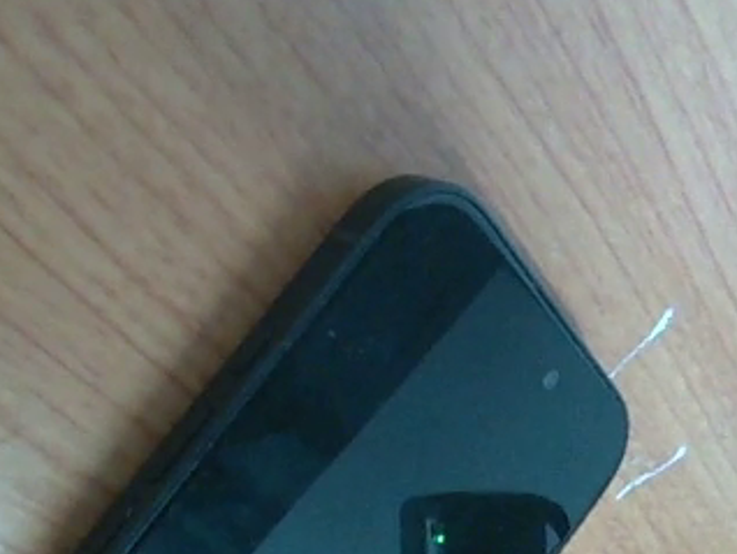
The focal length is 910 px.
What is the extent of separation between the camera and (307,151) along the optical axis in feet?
0.372

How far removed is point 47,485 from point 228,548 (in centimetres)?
2.5

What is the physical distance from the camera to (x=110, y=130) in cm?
9.6

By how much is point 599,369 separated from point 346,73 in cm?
7.0

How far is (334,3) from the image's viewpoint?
0.363ft

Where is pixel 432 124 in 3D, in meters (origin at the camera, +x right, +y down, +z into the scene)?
(0.008, -0.020, 0.125)

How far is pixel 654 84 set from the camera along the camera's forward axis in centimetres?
15.3

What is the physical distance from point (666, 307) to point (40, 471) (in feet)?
0.382

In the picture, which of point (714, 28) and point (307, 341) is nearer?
point (307, 341)

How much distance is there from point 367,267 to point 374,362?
13mm

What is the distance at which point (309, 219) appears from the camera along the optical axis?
0.116 meters

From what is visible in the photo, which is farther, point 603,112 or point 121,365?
point 603,112

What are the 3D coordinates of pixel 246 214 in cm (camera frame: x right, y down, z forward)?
(-1.5, -0.8, 11.0)

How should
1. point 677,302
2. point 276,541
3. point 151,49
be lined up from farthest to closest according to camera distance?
point 677,302 > point 276,541 > point 151,49

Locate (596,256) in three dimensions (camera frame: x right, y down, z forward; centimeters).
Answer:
(3.6, -0.3, 15.5)

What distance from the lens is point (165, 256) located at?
0.104 metres

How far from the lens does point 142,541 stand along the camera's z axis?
0.104 metres

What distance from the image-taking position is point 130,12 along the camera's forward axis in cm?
9.5

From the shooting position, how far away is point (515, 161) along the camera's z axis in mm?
137

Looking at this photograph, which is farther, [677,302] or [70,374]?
[677,302]

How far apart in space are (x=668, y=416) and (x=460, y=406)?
6.5 centimetres

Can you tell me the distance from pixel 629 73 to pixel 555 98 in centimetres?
1.6

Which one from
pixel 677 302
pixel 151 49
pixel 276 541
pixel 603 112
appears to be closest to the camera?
pixel 151 49
